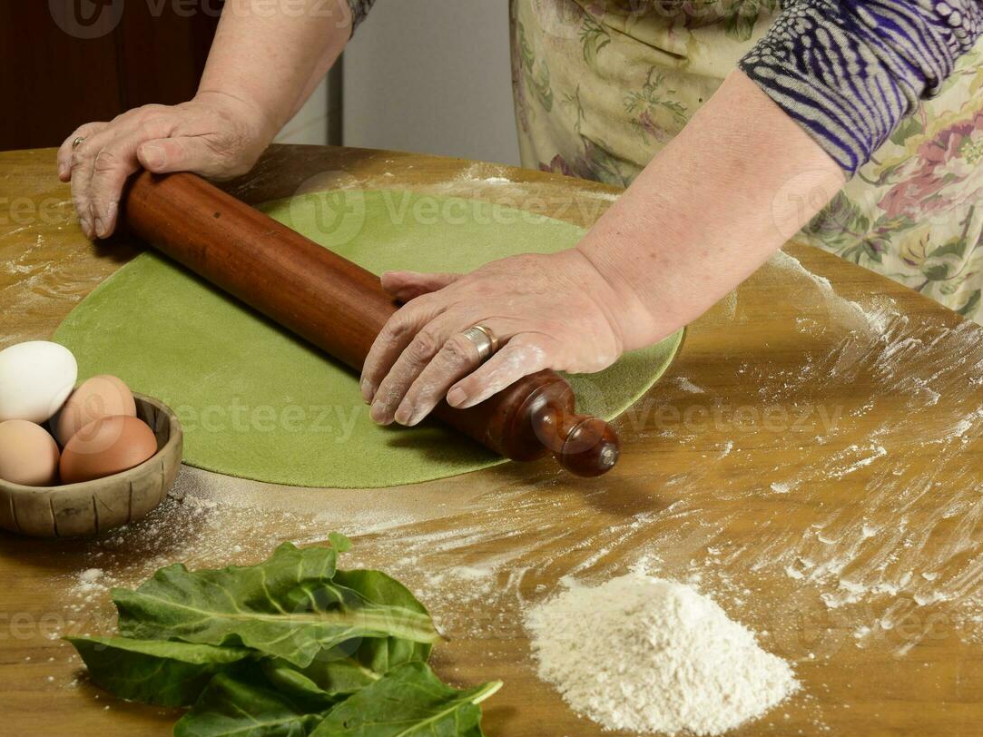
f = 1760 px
Comparing the real dimensions of the flour pile near (653, 659) and the rolled out dough near (289, 377), the bigger is the rolled out dough.
Side to side, the width of the wooden rolling pin near (344, 313) is about 6 centimeters.
